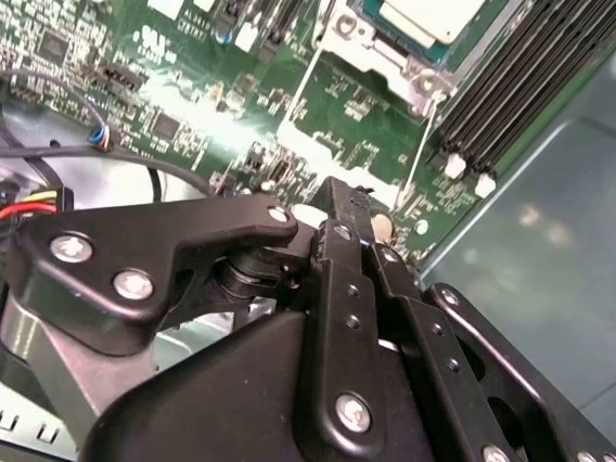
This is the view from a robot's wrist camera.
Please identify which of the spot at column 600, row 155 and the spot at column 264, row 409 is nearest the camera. spot at column 264, row 409
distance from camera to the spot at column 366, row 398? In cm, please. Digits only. 6.7
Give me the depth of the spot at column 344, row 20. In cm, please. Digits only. 18.4
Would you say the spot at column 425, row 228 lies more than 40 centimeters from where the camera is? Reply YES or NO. NO
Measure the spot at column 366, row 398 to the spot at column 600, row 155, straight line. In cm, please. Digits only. 17.4
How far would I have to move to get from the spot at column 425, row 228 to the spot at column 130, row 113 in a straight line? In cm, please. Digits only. 16.8
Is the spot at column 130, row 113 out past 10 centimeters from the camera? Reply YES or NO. YES
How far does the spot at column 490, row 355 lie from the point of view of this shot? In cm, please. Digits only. 10.6
